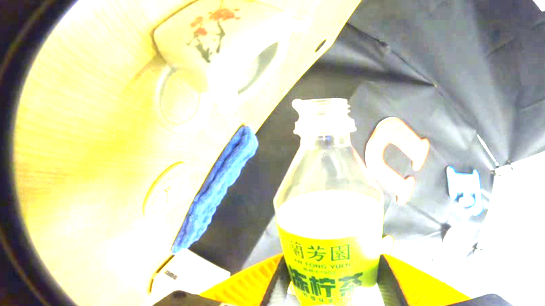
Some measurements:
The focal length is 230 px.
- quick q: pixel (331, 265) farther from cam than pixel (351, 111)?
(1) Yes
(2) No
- (2) No
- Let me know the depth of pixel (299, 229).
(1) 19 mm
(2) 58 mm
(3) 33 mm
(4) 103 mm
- (4) 103 mm
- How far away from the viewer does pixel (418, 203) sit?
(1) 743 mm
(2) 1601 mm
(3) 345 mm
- (1) 743 mm
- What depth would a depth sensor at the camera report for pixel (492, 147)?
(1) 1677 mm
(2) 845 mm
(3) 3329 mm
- (2) 845 mm
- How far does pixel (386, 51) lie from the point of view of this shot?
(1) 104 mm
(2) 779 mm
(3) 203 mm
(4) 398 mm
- (2) 779 mm
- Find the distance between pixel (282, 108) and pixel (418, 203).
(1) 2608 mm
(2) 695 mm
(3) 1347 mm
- (2) 695 mm
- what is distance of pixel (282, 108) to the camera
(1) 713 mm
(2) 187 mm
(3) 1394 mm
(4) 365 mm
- (1) 713 mm
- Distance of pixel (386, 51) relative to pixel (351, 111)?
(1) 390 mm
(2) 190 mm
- (1) 390 mm
